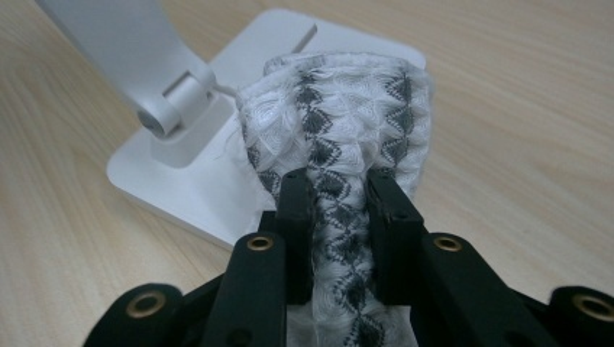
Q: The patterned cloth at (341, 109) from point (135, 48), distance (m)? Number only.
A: 0.086
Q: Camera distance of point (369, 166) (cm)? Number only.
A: 8.3
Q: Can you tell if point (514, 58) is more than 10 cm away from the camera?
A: Yes.
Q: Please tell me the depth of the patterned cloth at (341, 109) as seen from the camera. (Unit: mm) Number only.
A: 83
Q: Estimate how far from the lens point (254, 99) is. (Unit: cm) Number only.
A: 9.4
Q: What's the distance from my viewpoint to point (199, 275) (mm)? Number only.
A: 134
